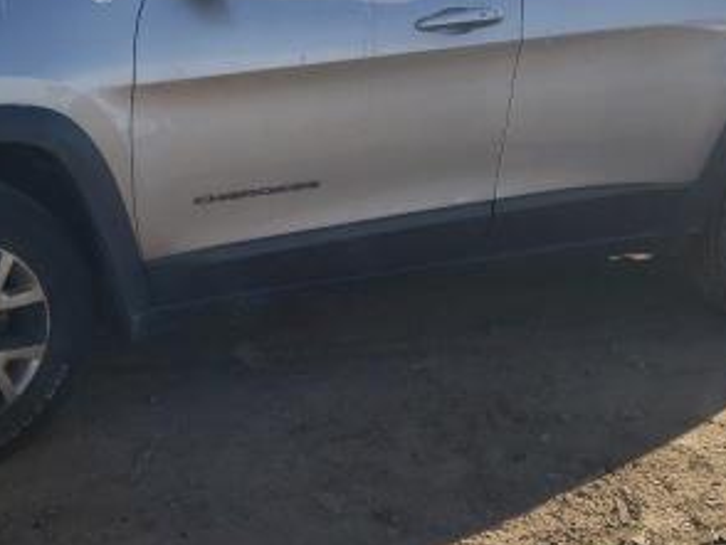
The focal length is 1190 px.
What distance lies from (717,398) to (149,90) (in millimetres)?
2192

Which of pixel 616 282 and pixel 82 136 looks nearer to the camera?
pixel 82 136

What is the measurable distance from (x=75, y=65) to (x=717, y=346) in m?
2.65

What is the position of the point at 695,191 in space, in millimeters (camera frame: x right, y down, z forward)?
(1134, -289, 4259)

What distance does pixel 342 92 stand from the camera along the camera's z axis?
344 centimetres

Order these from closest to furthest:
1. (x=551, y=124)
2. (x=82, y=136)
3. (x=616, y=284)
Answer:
(x=82, y=136), (x=551, y=124), (x=616, y=284)

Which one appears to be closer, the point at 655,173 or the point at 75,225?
the point at 75,225

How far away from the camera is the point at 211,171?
10.9 ft

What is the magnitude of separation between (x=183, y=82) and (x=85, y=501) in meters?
1.17

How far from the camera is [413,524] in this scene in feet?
10.8

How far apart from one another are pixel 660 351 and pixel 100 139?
90.5 inches

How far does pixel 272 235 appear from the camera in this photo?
349 centimetres

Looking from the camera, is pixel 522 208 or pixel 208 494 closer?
pixel 208 494

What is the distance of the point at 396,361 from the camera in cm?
417

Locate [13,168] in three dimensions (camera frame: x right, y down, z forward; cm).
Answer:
(-96, -28, 318)

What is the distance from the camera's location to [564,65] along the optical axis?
12.5 feet

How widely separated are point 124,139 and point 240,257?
529 mm

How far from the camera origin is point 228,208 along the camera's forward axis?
339 centimetres

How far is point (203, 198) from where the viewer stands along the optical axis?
3.34 metres

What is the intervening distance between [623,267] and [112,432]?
2570 millimetres

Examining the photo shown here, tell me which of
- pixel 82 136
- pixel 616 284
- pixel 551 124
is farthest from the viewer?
pixel 616 284

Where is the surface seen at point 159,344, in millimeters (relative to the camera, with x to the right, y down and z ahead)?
(-721, 255, 4185)

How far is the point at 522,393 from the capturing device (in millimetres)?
4042
